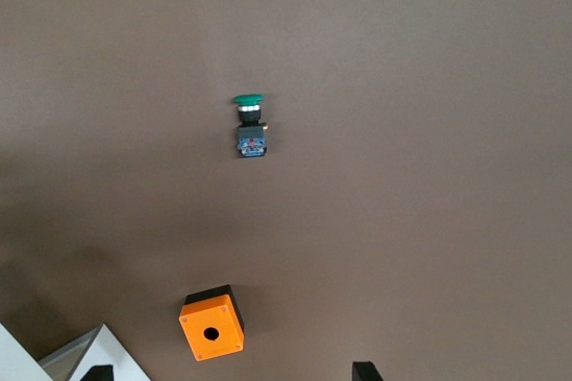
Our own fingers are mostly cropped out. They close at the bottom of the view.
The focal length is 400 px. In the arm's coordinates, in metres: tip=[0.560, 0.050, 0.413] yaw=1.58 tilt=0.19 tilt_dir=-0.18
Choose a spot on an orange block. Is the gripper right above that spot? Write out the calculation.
Orange block: at (210, 320)
Going straight down, the gripper lands at: (260, 176)
Gap right in the image ≈ -0.070 m
Gap up in the image ≈ -0.192 m
Image right, in the arm's axes = (cos(yaw), sin(yaw)) = (cos(1.58), sin(1.58)) = (-0.009, 1.000)
Image up, in the arm's axes = (-sin(yaw), cos(yaw)) = (-1.000, -0.009)
Move = gap right × image right + gap up × image up = -0.070 × (-0.009, 1.000) + (-0.192) × (-1.000, -0.009) = (0.193, -0.068) m
Target = tip + move = (0.560, 0.050) + (0.193, -0.068) = (0.753, -0.018) m
Length of the move = √(0.193² + (-0.068)²) = 0.205 m
Lined up (within 0.02 m)? 0.205 ≥ 0.02, so no
